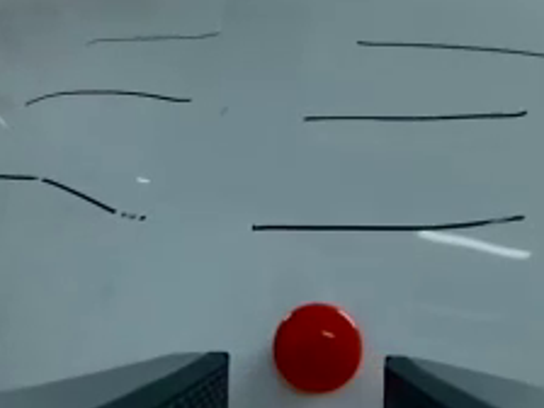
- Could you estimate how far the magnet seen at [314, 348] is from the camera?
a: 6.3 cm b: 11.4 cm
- b: 11.4 cm
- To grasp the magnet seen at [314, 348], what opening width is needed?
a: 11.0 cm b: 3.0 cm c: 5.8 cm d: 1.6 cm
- b: 3.0 cm
